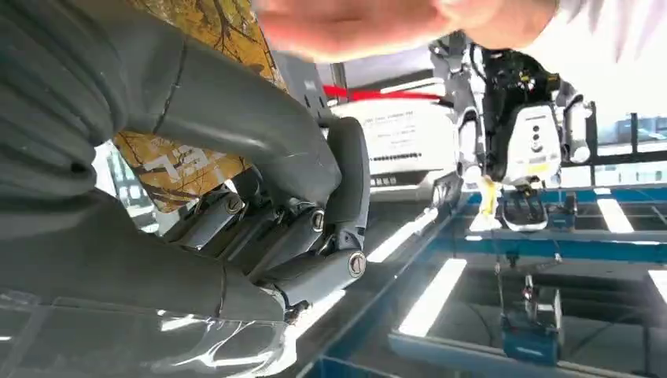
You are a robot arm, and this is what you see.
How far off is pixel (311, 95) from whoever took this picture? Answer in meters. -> About 1.290 m
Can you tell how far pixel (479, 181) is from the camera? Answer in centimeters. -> About 179.1 cm
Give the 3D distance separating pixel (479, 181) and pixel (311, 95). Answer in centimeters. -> About 103.5 cm
